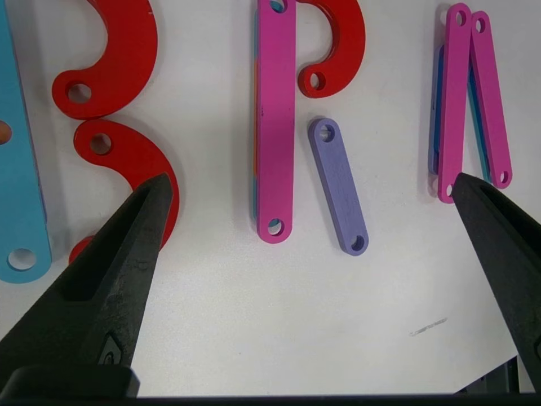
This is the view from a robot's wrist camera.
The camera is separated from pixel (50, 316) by 7 cm.
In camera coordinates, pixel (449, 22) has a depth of 22 cm.
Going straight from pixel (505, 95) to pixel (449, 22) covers 9 cm.
